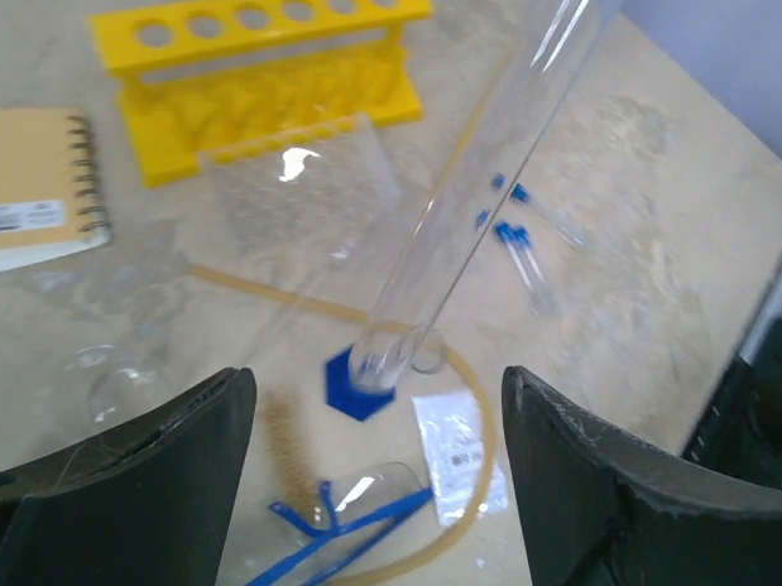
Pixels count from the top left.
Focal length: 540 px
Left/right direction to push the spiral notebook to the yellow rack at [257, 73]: right.
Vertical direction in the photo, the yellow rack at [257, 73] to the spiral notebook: down.
